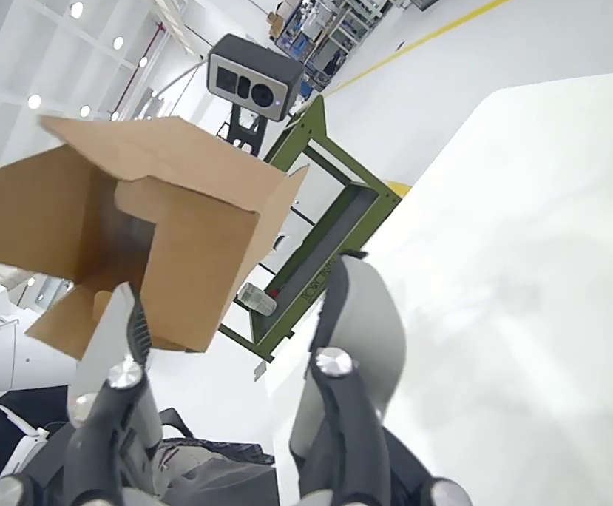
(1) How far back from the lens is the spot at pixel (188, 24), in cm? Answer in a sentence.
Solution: I'd estimate 605.4 centimetres.
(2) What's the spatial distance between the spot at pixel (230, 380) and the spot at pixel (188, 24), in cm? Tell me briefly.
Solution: Estimated: 627.3 centimetres.
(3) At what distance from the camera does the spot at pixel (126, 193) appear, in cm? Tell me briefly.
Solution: Roughly 12.1 centimetres from the viewpoint.
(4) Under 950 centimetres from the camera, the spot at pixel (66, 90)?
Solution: Yes
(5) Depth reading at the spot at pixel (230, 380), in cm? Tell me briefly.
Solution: About 234.7 centimetres from the camera.
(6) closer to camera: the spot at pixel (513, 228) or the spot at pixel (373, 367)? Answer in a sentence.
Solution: It looks like the spot at pixel (373, 367) is nearer.
